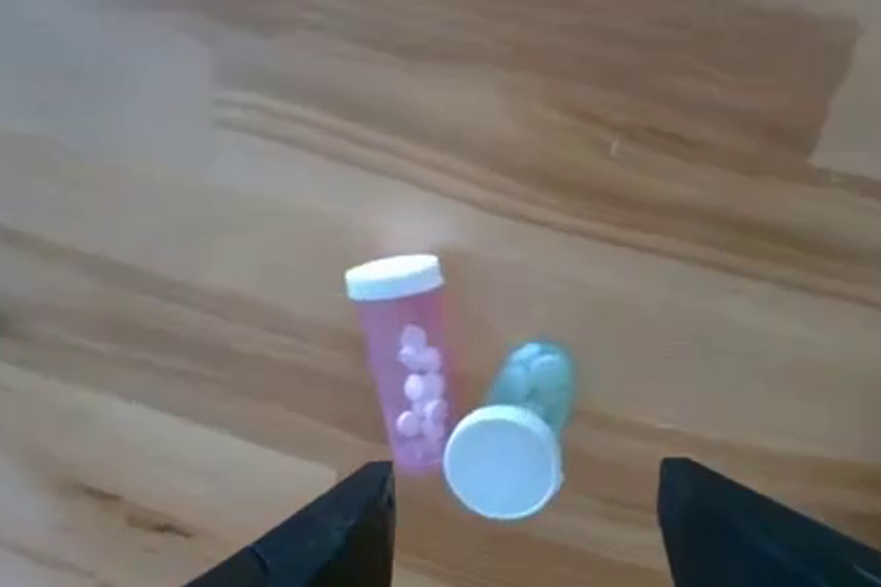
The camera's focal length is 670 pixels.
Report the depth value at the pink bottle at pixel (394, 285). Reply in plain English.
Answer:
The pink bottle at pixel (394, 285) is at a depth of 19.9 centimeters.
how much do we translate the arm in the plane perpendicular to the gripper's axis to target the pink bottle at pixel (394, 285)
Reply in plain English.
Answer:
The gripper is lined up with the pink bottle at pixel (394, 285) once it moves 3.5 centimeters to the left and 1.0 centimeters up.
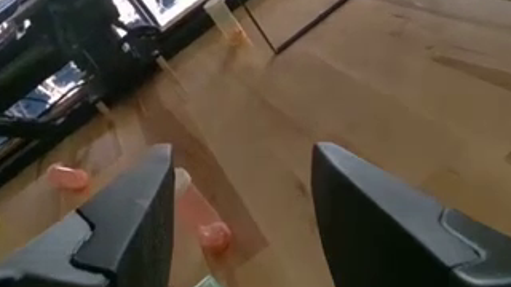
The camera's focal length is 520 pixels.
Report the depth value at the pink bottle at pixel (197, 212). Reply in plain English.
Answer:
The pink bottle at pixel (197, 212) is at a depth of 41.2 centimeters.
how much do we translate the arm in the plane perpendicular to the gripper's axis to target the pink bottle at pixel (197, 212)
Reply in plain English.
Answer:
The gripper is lined up with the pink bottle at pixel (197, 212) once it moves 1.6 centimeters to the left and 19.0 centimeters down.
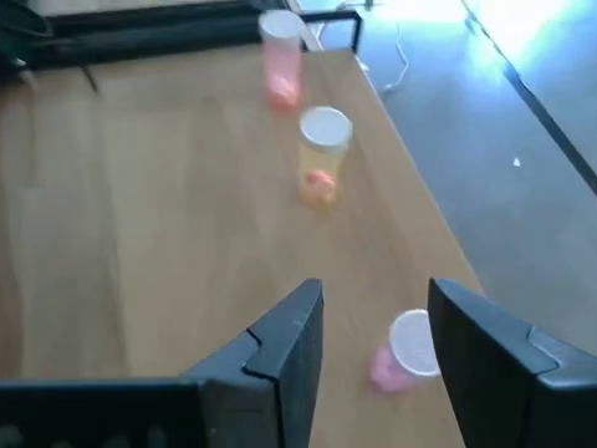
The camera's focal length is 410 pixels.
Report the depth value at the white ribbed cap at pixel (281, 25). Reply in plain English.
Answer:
The white ribbed cap at pixel (281, 25) is at a depth of 24.9 centimeters.
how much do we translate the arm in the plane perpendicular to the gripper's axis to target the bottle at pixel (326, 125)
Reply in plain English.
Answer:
The gripper is lined up with the bottle at pixel (326, 125) once it moves 2.0 centimeters to the left and 3.1 centimeters up.
